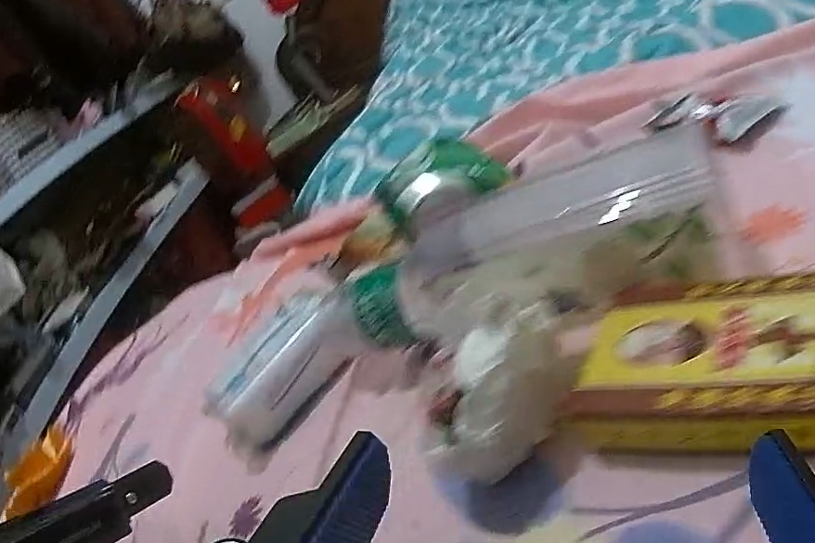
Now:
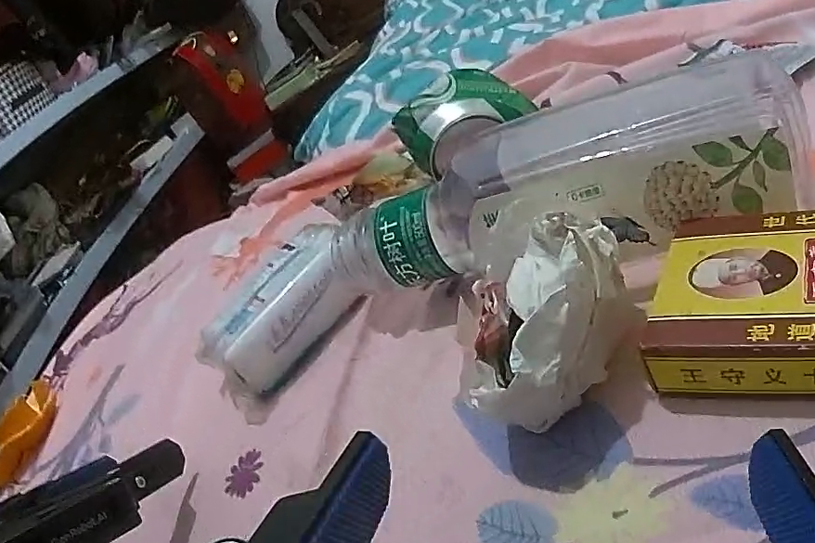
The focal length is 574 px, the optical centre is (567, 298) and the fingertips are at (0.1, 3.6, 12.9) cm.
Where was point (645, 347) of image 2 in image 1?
[576, 411]
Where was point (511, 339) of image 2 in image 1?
[453, 410]
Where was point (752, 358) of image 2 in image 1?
[668, 420]
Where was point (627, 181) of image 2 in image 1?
[567, 260]
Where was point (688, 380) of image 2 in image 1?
[615, 438]
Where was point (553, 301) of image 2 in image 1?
[490, 375]
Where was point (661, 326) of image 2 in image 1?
[588, 393]
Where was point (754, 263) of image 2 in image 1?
[676, 332]
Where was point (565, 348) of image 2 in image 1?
[506, 414]
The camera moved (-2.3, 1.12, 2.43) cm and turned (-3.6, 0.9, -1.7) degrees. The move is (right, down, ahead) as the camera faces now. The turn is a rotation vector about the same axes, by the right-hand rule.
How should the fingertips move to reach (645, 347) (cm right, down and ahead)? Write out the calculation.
Same point in image 1: (576, 411)
Lens distortion: small
Corrected for the turn = (576, 411) rotated by (3.6, -0.9, 1.7) degrees = (564, 374)
Shift in x = 564 - 645 = -81 px
Pixels from centre = 564 - 567 = -3 px
Depth = (focal length * move right - pixels from centre * move ahead) / shift = (574 * (-2.3) - (-3) * 2.43) / (-81) = (-1320.2 - (-7.29)) / (-81) = -1312.91 / (-81) = 16.2 cm
Right of the camera = (x - centre x) * depth / focal length = (645 - 567) * 16.2 / 574 = 2.2 cm
Down from the camera = (y - centre y) * depth / focal length = (347 - 298) * 16.2 / 574 = 1.4 cm
Offset = (right, down, depth) - fingertips = (2.2, 1.4, 16.2) - (0.1, 3.6, 12.9) = (2.1, -2.2, 3.3) cm
Between the fingers? no
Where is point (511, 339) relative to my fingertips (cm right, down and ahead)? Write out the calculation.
Same point in image 1: (453, 410)
Lens distortion: small
Corrected for the turn = (453, 410) rotated by (3.6, -0.9, 1.7) degrees = (442, 370)
Shift in x = 442 - 511 = -69 px
Pixels from centre = 442 - 567 = -125 px
Depth = (focal length * move right - pixels from centre * move ahead) / shift = (574 * (-2.3) - (-125) * 2.43) / (-69) = (-1320.2 - (-303.75)) / (-69) = -1016.45 / (-69) = 14.7 cm
Right of the camera = (x - centre x) * depth / focal length = (511 - 567) * 14.7 / 574 = -1.4 cm
Down from the camera = (y - centre y) * depth / focal length = (339 - 298) * 14.7 / 574 = 1.0 cm
Offset = (right, down, depth) - fingertips = (-1.4, 1.0, 14.7) - (0.1, 3.6, 12.9) = (-1.5, -2.6, 1.8) cm
Between the fingers? no
